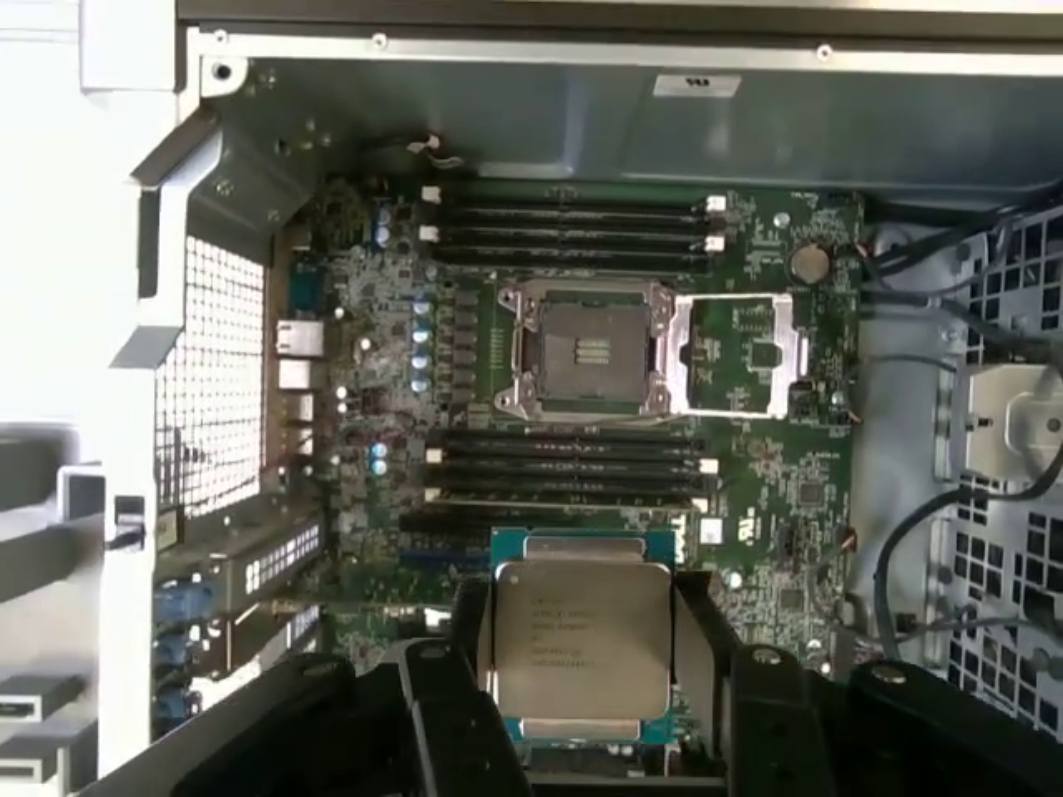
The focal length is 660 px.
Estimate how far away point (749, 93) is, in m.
0.243
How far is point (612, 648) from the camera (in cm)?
15.8
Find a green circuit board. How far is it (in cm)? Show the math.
Location: (761, 523)
Edges: (338, 420), (852, 426)
Apparent span = √((852 - 338)² + (426 - 420)²) = 514 px
Actual span ≈ 27.8 cm
Distance from the camera = focal length · actual span / apparent span = 660 · 27.8 / 514 = 35.7 cm
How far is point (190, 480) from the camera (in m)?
0.243
